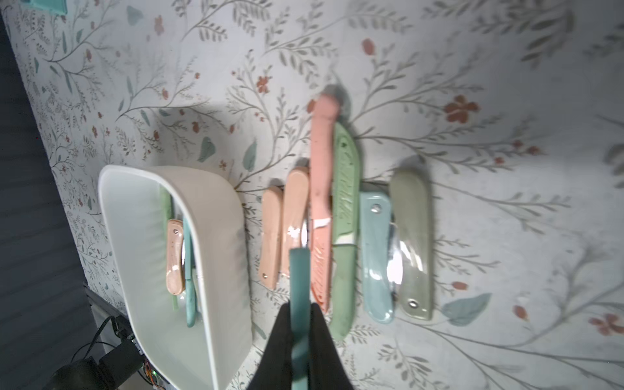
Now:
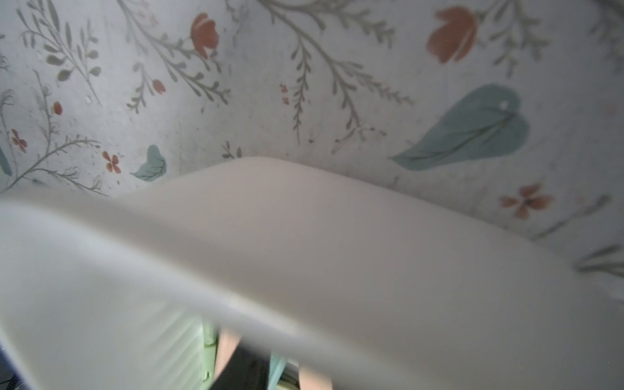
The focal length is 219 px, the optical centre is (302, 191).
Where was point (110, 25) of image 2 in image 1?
[138, 137]
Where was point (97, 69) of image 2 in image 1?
[136, 150]
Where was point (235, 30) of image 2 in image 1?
[162, 134]
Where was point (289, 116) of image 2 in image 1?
[176, 154]
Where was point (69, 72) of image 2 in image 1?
[129, 153]
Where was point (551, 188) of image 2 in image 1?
[225, 160]
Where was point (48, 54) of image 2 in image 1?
[124, 148]
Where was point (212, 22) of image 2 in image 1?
[158, 133]
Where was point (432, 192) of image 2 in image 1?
[208, 168]
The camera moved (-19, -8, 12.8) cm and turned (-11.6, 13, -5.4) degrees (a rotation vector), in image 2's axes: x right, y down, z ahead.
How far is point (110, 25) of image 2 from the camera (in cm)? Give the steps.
Same point in image 1: (138, 137)
Lens distortion: small, but non-square pixels can throw off triangulation
Depth ≈ 8.8 cm
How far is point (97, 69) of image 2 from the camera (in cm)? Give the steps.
Same point in image 1: (136, 150)
Lens distortion: small, but non-square pixels can throw off triangulation
Depth ≈ 9.9 cm
